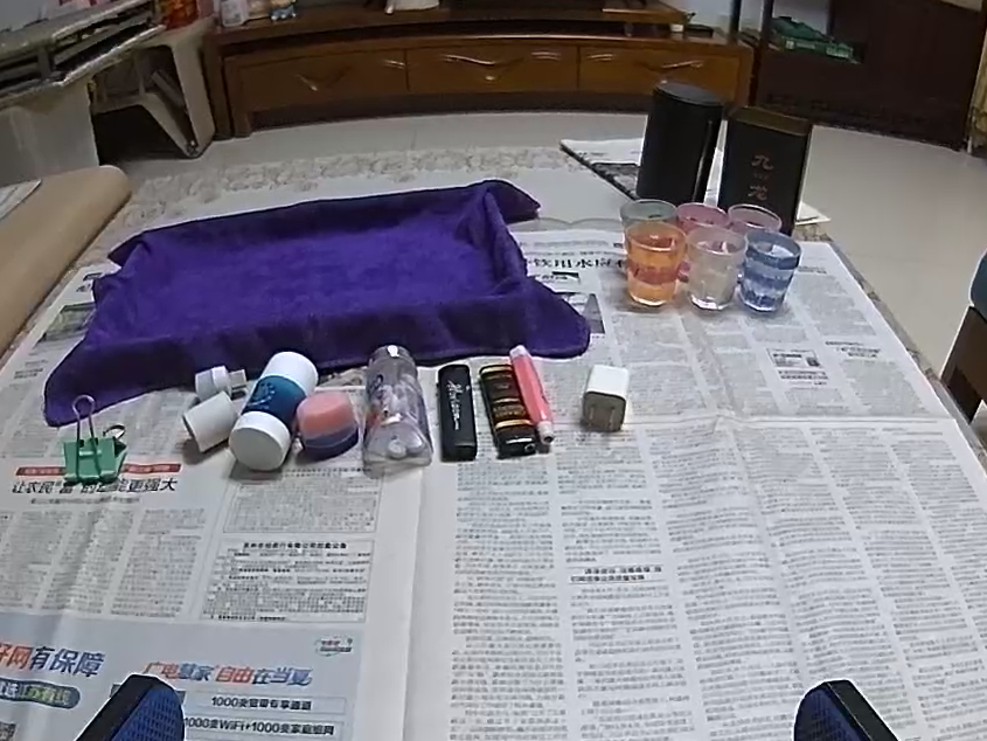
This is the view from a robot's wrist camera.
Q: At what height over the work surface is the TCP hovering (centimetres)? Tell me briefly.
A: The tips are 17.6 centimetres up.
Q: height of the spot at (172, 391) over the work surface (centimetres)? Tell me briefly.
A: It's 0.0 centimetres up.
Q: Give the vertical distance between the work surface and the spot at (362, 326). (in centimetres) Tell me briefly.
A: Its height is 2.9 centimetres.
